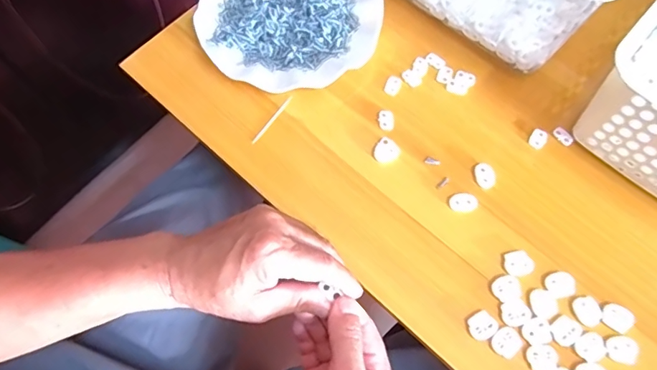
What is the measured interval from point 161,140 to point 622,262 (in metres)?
0.89

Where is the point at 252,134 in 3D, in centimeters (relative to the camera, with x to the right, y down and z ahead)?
(-7.2, -4.8, 44.5)

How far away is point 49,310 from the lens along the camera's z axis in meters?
0.32

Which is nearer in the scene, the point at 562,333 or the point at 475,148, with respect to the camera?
the point at 562,333

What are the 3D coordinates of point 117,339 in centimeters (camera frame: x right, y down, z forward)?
(-20.3, 14.9, 45.3)

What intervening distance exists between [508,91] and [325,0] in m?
0.20

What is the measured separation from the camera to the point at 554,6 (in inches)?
18.66

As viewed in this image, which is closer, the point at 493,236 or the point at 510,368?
the point at 510,368

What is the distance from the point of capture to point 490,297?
0.38m

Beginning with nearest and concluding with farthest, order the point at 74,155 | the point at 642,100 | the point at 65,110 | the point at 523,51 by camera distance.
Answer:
the point at 642,100, the point at 523,51, the point at 65,110, the point at 74,155

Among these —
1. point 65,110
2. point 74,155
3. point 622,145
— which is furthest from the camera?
point 74,155

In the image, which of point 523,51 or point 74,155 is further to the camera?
point 74,155

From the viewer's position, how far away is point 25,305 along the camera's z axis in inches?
12.45

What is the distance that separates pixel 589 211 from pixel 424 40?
0.735ft

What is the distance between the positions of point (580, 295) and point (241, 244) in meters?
0.28

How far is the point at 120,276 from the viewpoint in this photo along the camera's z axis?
0.33 meters

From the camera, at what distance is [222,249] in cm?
32.6

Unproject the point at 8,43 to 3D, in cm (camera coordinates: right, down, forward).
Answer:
(-43.3, -19.2, 63.4)

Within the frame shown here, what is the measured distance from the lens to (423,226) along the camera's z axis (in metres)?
0.41

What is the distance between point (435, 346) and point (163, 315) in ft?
0.90

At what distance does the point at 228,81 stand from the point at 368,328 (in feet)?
0.89

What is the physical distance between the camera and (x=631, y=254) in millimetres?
400

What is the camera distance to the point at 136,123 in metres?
0.94
